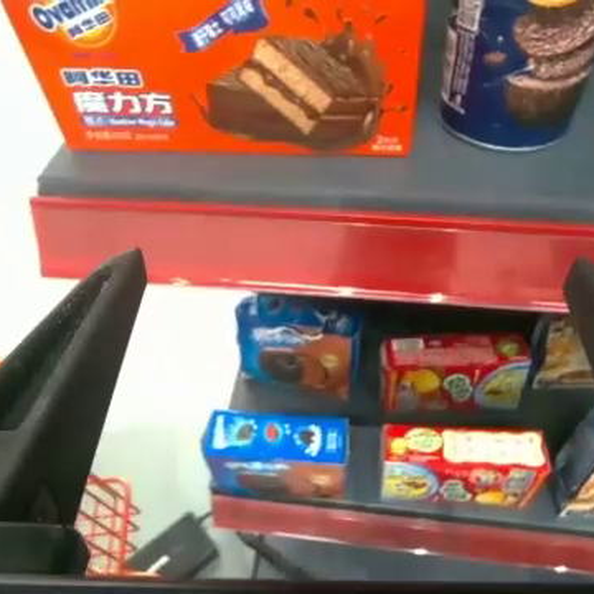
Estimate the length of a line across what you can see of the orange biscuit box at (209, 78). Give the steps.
Physical size ≈ 16.9 cm
Edge pixels: (40, 78), (418, 78)
Apparent size = 418 − 40 = 378 px
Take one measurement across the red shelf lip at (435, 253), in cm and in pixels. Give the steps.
Physical size ≈ 3.8 cm
Edge pixels: (433, 299), (438, 216)
Apparent size = √((438 − 433)² + (299 − 216)²) = 83 px
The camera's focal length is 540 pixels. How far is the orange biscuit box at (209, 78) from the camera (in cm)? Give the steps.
Depth = focal length × physical size ÷ apparent size = 540 × 16.9 ÷ 378 = 24.1 cm
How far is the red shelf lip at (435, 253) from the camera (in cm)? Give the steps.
Depth = focal length × physical size ÷ apparent size = 540 × 3.8 ÷ 83 = 24.7 cm
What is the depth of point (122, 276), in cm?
11.7
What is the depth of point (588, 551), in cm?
51.9
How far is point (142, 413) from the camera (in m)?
1.22
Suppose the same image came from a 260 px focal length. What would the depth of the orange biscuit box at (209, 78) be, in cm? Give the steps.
Depth = focal length × physical size ÷ apparent size = 260 × 16.9 ÷ 378 = 11.6 cm
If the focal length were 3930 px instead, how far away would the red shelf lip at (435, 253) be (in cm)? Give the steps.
Depth = focal length × physical size ÷ apparent size = 3930 × 3.8 ÷ 83 = 179.9 cm
